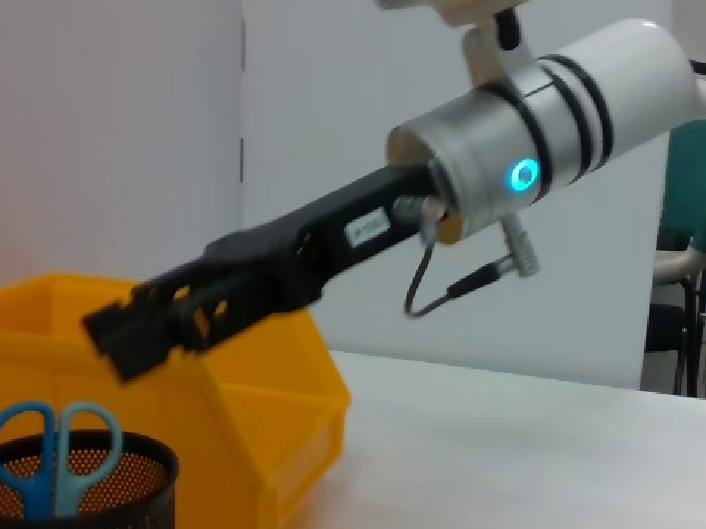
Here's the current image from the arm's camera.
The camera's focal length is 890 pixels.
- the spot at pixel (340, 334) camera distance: 35in
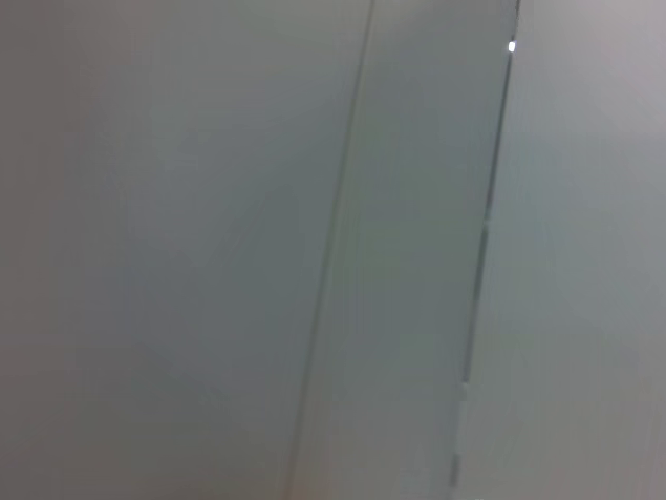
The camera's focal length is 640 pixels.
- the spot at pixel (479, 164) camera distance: 37in
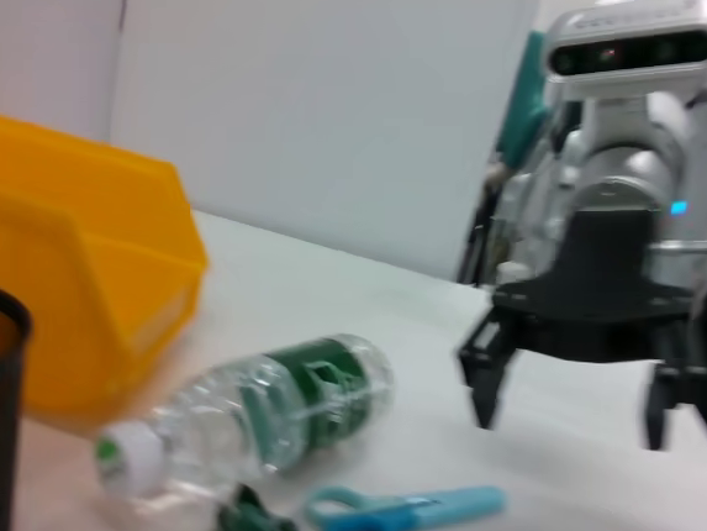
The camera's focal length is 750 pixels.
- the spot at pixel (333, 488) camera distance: 16in
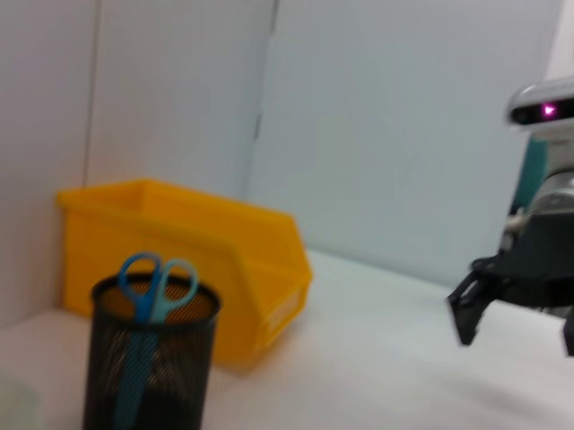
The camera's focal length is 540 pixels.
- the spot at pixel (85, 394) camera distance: 14in
